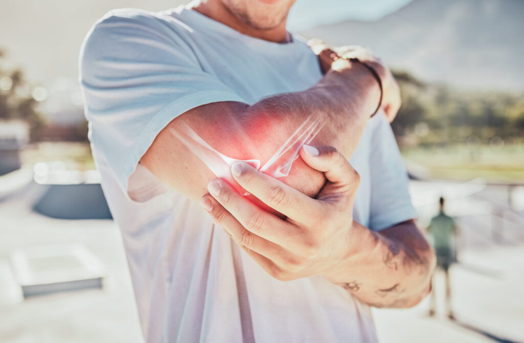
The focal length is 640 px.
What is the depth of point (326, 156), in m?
0.585
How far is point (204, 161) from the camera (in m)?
0.606
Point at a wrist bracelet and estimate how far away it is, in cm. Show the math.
Pixel: (375, 77)
Edge pixels: (357, 58), (381, 105)
Size in the image = sqrt((381 - 357)^2 + (105 - 58)^2) = 53 px
Physical size: about 6.5 cm
Distance from the camera = focal length * physical size / size in the image = 640 * 6.5 / 53 = 78.5 cm
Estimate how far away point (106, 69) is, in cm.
66.4
